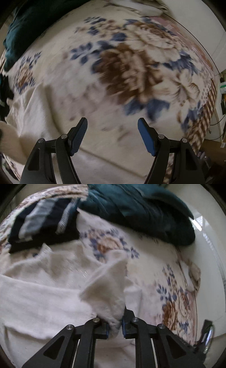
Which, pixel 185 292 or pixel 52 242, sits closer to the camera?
pixel 52 242

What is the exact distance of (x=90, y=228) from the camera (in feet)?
0.879

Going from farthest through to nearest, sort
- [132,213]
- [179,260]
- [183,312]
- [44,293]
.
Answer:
[179,260], [183,312], [132,213], [44,293]

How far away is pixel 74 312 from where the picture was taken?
16.8 centimetres

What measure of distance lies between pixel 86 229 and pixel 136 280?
0.246m

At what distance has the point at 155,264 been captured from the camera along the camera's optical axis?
12.66 inches

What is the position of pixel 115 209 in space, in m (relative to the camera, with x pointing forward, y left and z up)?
(0.271, -0.009, 0.296)

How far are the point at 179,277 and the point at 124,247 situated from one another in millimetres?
352

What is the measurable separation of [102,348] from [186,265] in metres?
0.644

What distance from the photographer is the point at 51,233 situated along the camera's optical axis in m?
0.172

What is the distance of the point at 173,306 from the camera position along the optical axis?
28.8 cm

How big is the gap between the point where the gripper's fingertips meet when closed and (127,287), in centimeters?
11.0

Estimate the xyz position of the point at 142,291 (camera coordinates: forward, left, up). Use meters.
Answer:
(0.249, -0.089, -0.035)

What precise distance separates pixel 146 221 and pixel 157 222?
5.3cm

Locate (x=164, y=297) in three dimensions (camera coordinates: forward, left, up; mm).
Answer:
(281, -193, -66)

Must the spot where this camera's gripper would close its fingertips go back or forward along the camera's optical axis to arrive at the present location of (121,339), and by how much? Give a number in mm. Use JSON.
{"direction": "forward", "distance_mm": 44}

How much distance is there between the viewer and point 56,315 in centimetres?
15.1

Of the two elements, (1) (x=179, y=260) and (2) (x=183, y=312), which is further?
(1) (x=179, y=260)

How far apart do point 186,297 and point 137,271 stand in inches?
14.67

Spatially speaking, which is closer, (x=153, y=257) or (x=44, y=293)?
(x=44, y=293)

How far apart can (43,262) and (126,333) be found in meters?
0.250

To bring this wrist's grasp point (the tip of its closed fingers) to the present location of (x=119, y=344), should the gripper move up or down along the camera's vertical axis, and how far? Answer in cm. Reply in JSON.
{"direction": "down", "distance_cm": 12.5}

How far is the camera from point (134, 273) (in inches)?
10.39

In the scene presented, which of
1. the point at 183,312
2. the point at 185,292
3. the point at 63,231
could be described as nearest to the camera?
the point at 63,231

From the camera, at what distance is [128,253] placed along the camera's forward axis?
28.7 cm

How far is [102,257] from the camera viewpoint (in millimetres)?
243

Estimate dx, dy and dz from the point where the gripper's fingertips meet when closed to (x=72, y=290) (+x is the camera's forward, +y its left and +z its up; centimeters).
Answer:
(5.4, 9.6, 1.0)
